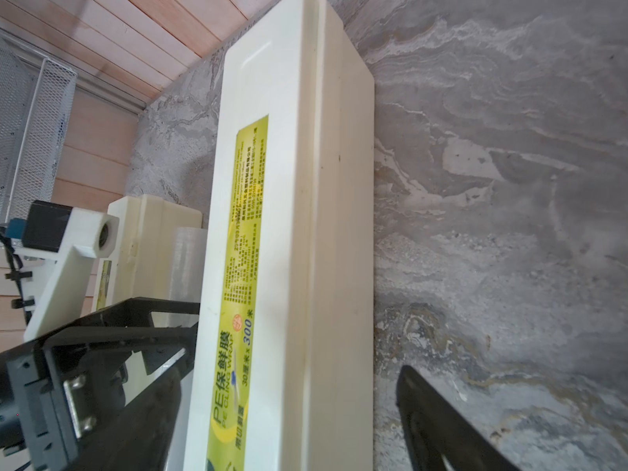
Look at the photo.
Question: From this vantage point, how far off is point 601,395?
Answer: 126 mm

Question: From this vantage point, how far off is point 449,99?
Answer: 180 mm

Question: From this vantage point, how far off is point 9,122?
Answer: 419 mm

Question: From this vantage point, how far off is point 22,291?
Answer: 161 mm

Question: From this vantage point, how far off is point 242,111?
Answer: 158 mm

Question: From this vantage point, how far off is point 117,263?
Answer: 272 mm

